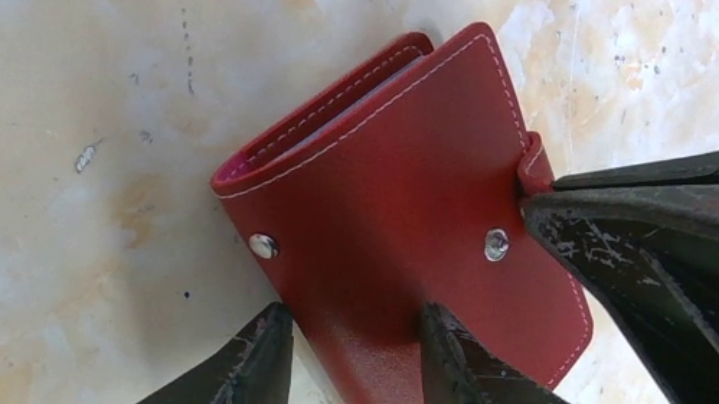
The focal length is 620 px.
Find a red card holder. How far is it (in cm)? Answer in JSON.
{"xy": [369, 194], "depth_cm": 13.6}
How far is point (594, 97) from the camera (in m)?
0.199
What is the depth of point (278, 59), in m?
0.144
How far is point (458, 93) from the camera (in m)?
0.144
